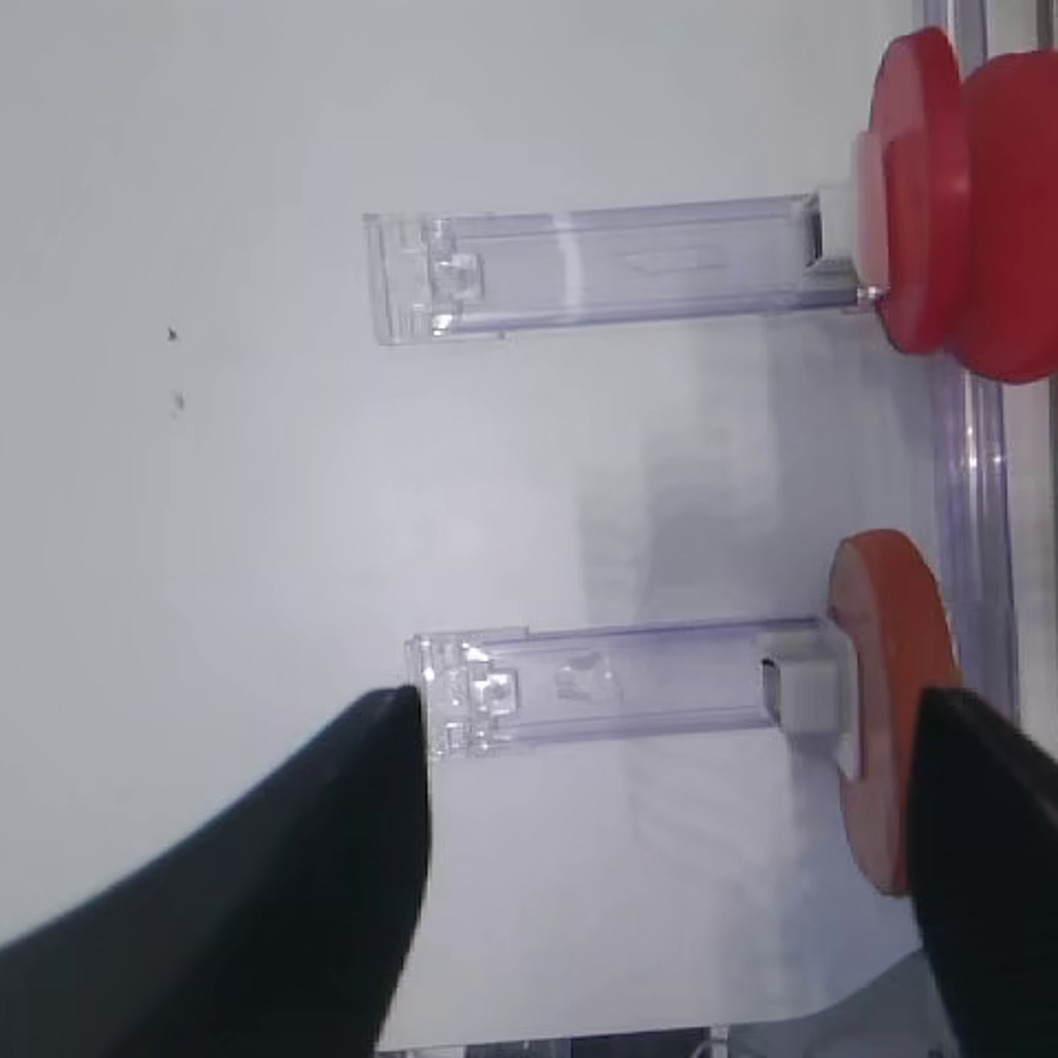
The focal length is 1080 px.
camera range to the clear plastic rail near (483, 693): 0.336 m
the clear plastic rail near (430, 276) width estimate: 0.034 m
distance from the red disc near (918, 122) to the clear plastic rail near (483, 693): 0.206 m
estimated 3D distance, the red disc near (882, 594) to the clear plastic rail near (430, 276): 0.168 m
